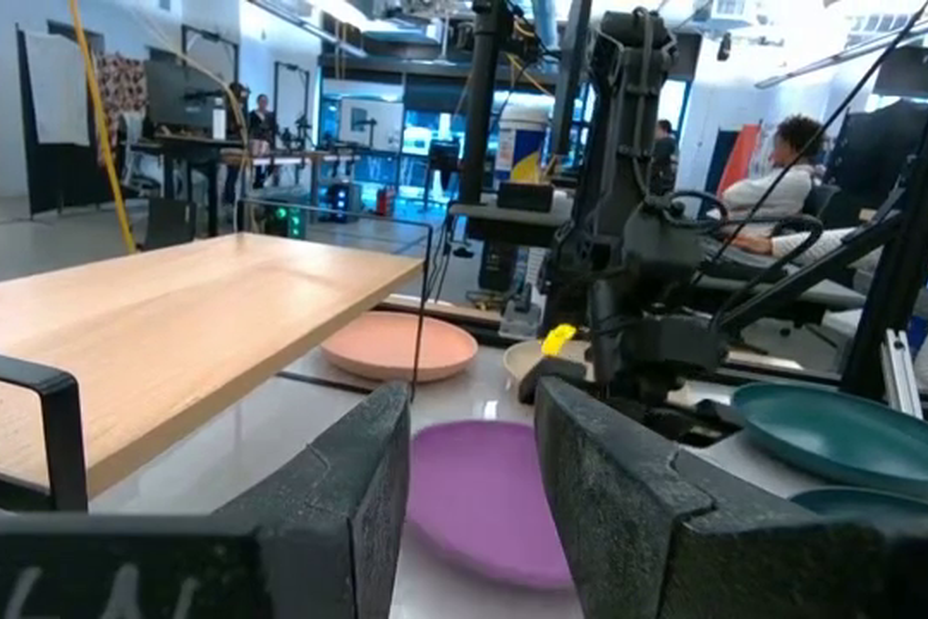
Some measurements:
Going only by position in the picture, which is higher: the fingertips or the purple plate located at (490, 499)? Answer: In the picture, the fingertips appear higher than the purple plate located at (490, 499).
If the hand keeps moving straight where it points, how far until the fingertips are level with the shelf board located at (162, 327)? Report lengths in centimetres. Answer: The shelf board located at (162, 327) is 18.3 centimetres ahead.
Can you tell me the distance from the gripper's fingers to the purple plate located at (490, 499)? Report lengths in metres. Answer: I estimate 0.334 metres.
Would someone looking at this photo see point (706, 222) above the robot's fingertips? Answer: Yes.
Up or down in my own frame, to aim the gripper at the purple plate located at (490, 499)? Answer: To aim directly at the purple plate located at (490, 499), the end effector must shift, in its own frame, down.
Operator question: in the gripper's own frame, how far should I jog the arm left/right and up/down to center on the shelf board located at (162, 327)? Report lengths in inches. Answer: To line the gripper up with the shelf board located at (162, 327) in its own frame, it should move 6.0 inches to the left and 2.1 inches down.
